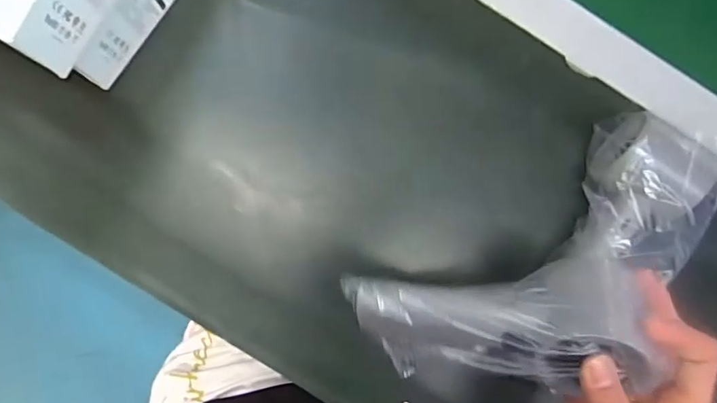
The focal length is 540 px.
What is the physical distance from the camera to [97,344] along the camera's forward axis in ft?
3.59

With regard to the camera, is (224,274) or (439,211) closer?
(224,274)

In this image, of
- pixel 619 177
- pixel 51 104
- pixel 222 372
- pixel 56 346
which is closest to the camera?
pixel 619 177

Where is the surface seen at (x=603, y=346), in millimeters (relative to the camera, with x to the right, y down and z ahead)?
(121, 72, 264)

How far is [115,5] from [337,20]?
0.16m

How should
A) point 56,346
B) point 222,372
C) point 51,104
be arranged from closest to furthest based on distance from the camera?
point 51,104 < point 222,372 < point 56,346

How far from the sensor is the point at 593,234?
353mm

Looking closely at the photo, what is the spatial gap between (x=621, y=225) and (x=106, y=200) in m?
0.35

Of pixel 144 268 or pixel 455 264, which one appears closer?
pixel 144 268

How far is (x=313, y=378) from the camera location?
1.228ft

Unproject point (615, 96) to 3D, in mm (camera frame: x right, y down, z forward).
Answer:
(190, -77, 406)

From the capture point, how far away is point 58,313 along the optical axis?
3.574ft

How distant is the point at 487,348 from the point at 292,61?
26.3cm

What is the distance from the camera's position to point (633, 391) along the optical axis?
10.78 inches

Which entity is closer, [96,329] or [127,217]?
[127,217]

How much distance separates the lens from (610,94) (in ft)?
1.33

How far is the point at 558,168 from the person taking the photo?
0.39 metres

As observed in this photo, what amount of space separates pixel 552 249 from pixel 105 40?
33.1cm

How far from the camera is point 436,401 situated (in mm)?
381

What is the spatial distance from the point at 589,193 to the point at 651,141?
0.05 m

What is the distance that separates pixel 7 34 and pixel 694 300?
0.49m

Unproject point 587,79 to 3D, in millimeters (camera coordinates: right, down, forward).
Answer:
(167, -88, 400)

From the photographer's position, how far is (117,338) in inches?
43.16
